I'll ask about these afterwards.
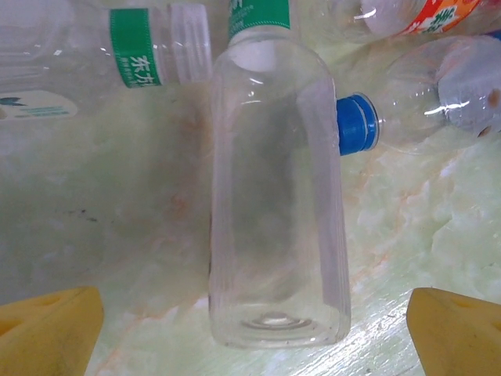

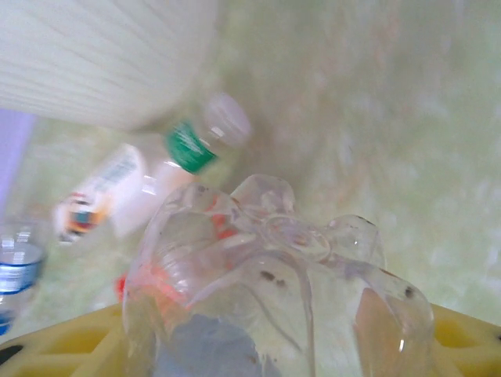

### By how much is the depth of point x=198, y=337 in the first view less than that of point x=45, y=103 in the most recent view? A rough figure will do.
6 centimetres.

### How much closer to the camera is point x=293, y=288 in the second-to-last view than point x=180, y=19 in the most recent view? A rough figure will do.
12 centimetres.

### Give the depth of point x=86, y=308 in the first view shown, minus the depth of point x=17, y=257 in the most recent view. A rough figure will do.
-28 centimetres.

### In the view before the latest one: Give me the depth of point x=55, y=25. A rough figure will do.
14 centimetres.

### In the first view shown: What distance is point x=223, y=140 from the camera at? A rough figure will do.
14 centimetres.

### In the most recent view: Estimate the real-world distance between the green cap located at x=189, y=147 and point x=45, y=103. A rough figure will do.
12 centimetres.

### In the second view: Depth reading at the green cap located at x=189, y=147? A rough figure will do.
23 centimetres.

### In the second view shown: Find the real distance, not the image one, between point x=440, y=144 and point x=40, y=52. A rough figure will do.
26 centimetres.

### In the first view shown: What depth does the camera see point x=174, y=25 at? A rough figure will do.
15 centimetres.

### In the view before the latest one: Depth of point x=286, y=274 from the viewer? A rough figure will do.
12 centimetres.

